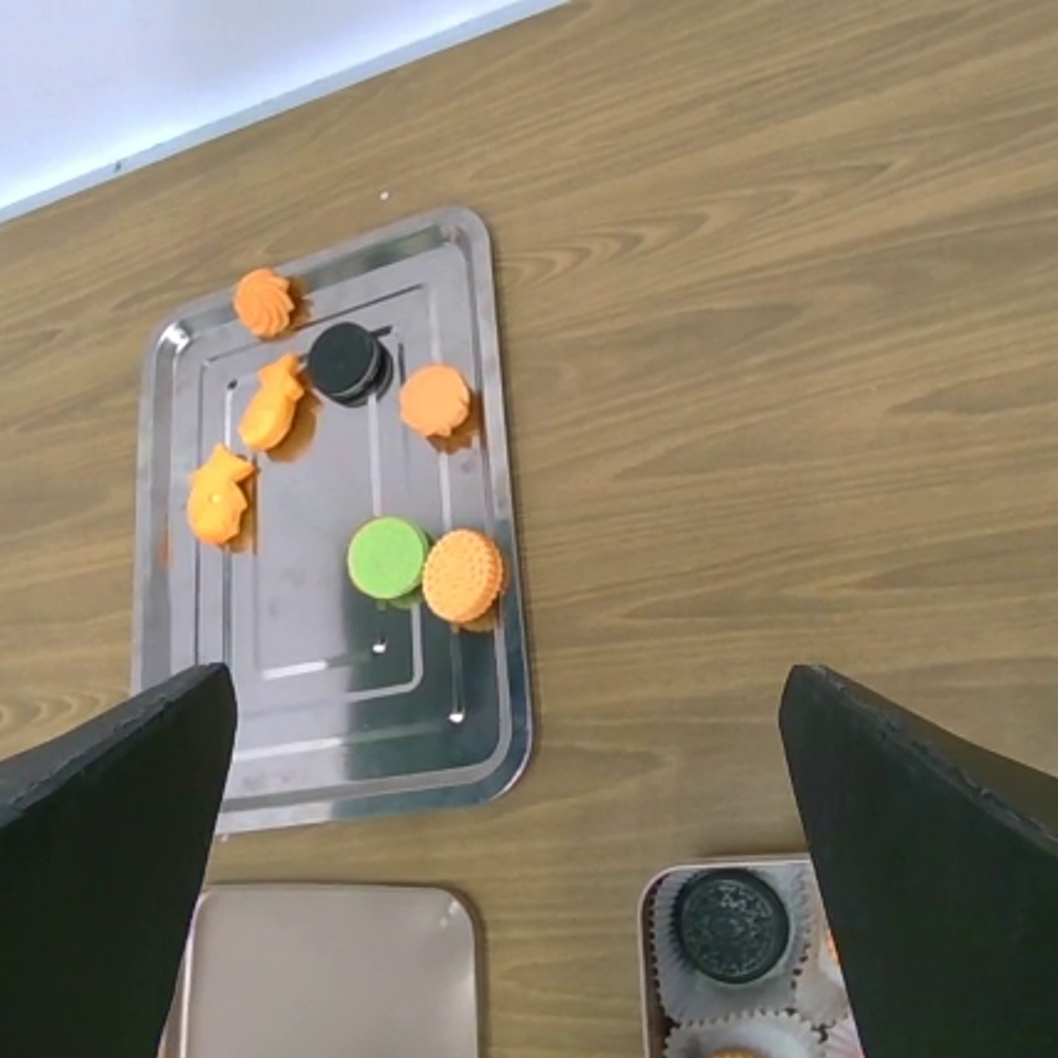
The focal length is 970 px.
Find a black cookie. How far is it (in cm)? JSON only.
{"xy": [727, 920], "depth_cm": 41.2}
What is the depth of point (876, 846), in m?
0.114
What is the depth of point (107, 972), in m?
0.103
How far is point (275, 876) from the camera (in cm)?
52.8
